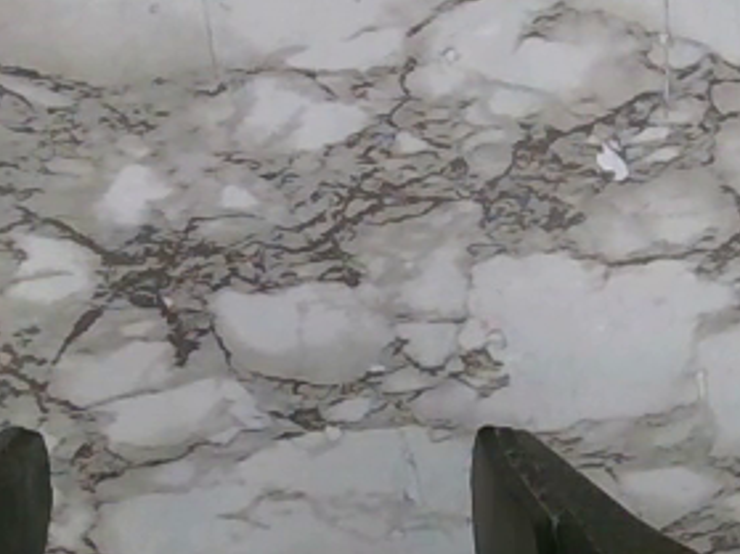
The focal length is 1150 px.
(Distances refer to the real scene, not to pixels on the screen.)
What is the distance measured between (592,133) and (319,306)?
0.252 ft

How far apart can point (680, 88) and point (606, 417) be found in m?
0.081

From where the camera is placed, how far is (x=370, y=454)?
26.1cm

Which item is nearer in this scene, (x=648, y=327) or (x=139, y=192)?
(x=139, y=192)

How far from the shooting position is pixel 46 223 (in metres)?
0.248

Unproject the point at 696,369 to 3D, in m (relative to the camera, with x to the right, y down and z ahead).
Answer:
(0.078, 0.022, 0.278)

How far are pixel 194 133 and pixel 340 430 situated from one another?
7.4 centimetres

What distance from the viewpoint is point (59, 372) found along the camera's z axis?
0.813ft

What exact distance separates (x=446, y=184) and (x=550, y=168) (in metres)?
0.025

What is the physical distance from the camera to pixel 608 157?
0.275 m

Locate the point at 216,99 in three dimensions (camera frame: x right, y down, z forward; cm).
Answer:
(-3.5, -4.0, 25.6)

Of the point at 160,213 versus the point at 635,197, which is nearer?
the point at 160,213

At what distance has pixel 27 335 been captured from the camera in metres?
0.247

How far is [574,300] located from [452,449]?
0.148 ft

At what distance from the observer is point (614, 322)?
0.899 ft

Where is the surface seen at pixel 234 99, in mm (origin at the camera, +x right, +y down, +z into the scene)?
(-30, -40, 257)

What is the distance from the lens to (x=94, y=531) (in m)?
0.248

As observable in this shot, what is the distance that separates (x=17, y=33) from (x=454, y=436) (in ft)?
0.436

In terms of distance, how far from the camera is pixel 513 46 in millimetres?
271

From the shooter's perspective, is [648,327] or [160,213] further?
[648,327]

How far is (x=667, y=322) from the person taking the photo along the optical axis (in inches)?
10.89
